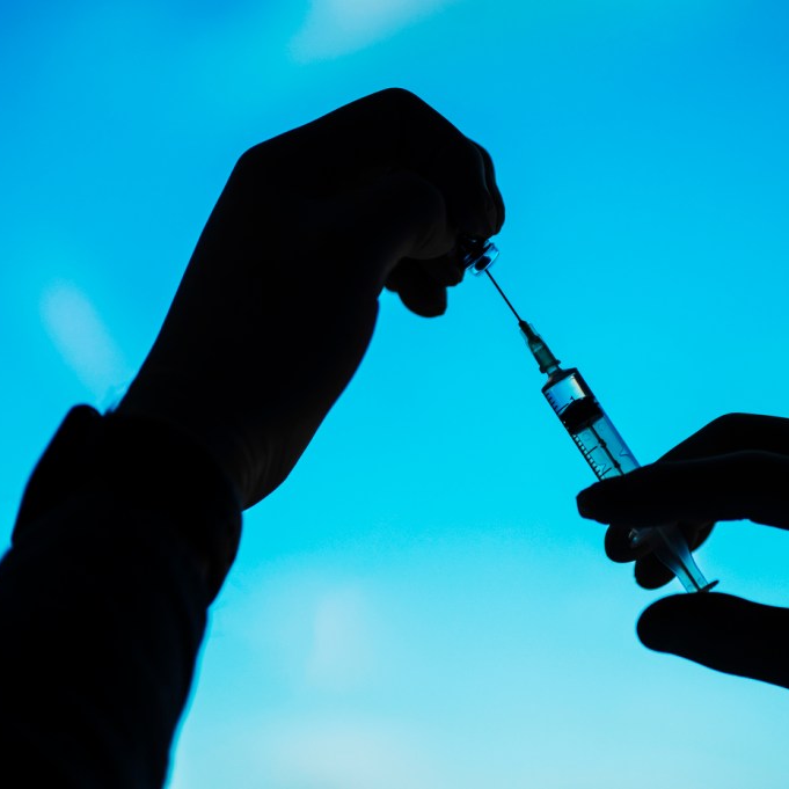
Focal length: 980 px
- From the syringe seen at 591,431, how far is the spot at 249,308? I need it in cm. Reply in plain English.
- The distance of the syringe seen at 591,431 from the spot at 249,308 is about 12.7 cm.
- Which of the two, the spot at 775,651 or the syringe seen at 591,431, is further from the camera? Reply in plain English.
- Between the spot at 775,651 and the syringe seen at 591,431, the more distant from the lens is the syringe seen at 591,431.
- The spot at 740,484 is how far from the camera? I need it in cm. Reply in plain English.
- From the viewpoint of this photo, the spot at 740,484 is 22.3 cm away.
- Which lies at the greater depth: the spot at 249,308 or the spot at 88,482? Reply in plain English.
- Comparing the spot at 88,482 and the spot at 249,308, the more distant object is the spot at 249,308.
